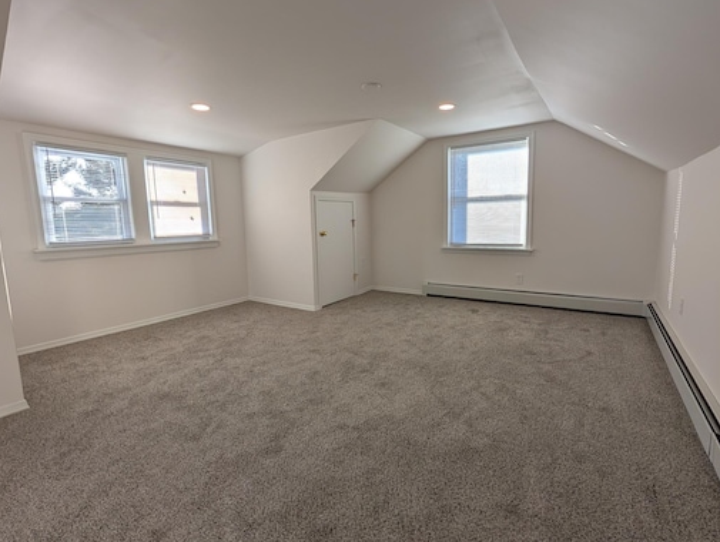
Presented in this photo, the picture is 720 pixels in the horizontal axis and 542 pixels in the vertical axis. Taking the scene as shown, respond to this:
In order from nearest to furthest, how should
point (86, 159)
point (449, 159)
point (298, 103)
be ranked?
point (298, 103) < point (86, 159) < point (449, 159)

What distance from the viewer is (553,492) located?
1507 mm

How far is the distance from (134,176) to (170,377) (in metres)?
2.53

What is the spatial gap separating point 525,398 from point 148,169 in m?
4.55

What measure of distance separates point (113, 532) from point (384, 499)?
107cm

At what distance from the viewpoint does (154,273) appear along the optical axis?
429 cm

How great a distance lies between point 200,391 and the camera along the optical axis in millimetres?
2565

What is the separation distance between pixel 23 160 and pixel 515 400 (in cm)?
464

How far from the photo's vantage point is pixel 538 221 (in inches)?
167

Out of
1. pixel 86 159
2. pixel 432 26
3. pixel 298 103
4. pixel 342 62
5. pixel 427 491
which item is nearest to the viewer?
pixel 427 491

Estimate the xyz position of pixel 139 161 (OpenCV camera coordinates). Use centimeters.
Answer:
(-254, -127, 406)

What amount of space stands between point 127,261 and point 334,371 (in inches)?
114

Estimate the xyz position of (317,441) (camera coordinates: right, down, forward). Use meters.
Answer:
(-0.23, 0.93, 1.94)

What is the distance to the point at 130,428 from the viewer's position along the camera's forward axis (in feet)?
7.00

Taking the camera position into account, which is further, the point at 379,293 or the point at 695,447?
the point at 379,293

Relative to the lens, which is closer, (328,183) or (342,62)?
(342,62)

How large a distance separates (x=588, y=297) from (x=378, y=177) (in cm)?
315

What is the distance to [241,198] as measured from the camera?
203 inches

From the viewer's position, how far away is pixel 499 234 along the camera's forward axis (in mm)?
4559

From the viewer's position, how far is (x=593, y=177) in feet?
12.6

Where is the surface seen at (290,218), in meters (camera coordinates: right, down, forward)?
(-0.92, -0.70, 4.64)

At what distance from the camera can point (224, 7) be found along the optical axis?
5.52ft

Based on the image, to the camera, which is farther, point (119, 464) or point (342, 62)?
point (342, 62)
